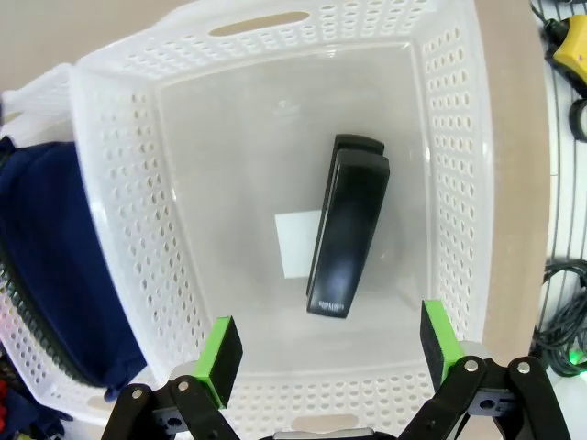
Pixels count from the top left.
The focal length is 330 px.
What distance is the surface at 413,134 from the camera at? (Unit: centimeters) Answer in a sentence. The camera is separated from the surface at 413,134 by 20.9 cm.
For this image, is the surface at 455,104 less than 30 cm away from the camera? yes
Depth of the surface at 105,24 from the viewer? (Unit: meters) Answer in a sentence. The distance between the lens and the surface at 105,24 is 0.203 m.
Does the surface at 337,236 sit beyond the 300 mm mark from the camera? no
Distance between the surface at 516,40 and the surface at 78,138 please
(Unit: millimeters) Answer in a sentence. The actual distance between the surface at 516,40 and the surface at 78,138 is close to 299 mm.
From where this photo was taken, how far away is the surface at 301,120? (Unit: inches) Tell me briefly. The surface at 301,120 sits 8.4 in from the camera.
